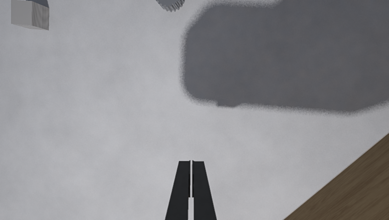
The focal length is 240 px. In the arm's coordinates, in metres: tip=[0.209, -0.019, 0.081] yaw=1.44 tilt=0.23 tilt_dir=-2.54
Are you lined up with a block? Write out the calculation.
Block: pixel (30, 14)
Going straight down, the gripper lands at: (206, 136)
Gap right in the picture ≈ -0.165 m
Gap up in the picture ≈ 0.112 m
Picture right, in the arm's axes = (cos(yaw), sin(yaw)) = (cos(1.44), sin(1.44)) = (0.130, 0.991)
Picture up, in the arm's axes = (-sin(yaw), cos(yaw)) = (-0.991, 0.130)
Move = gap right × picture right + gap up × picture up = -0.165 × (0.130, 0.991) + 0.112 × (-0.991, 0.130) = (-0.132, -0.149) m
Target = tip + move = (0.209, -0.019) + (-0.132, -0.149) = (0.077, -0.168) m
Length of the move = √((-0.132)² + (-0.149)²) = 0.199 m
Lined up (within 0.02 m)? 0.199 ≥ 0.02, so no
